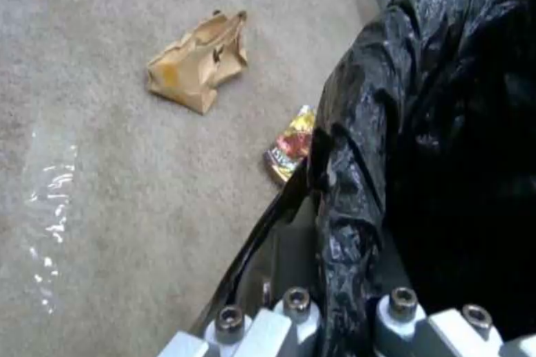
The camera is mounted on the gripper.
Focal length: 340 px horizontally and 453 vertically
the tan scrap at pixel (198,61) tip-to-tip length: 17.5 cm
the crinkly black bag at pixel (492,145) depth: 18.3 cm
farther object (the brown-gold snack wrapper at pixel (290,145) | the tan scrap at pixel (198,61)): the brown-gold snack wrapper
